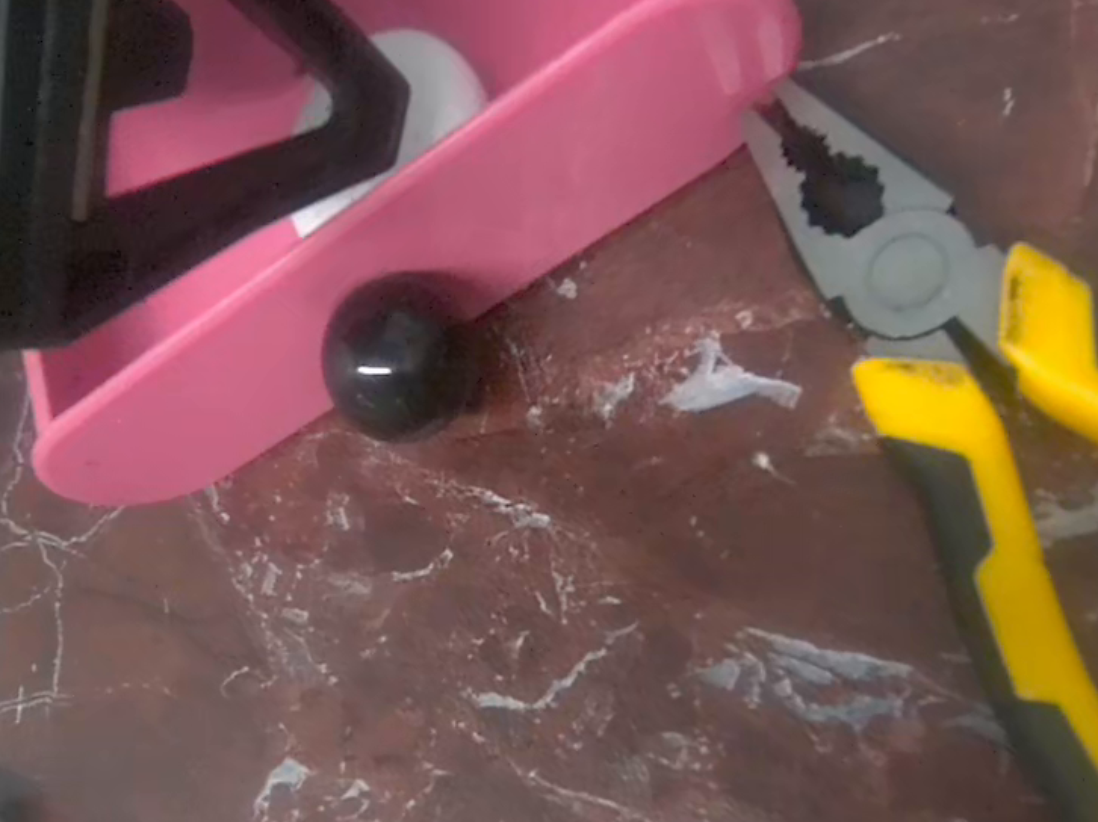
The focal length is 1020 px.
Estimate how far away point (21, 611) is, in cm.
28.4
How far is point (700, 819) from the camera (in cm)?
18.1
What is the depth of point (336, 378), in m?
0.200
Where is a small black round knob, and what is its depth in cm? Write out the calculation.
Location: (393, 358)
Opposite edges: (357, 289), (429, 432)
Apparent span = √((429 − 357)² + (432 − 289)²) = 160 px
Real span ≈ 2.9 cm
Depth = focal length × real span / apparent span = 1020 × 2.9 / 160 = 18.5 cm
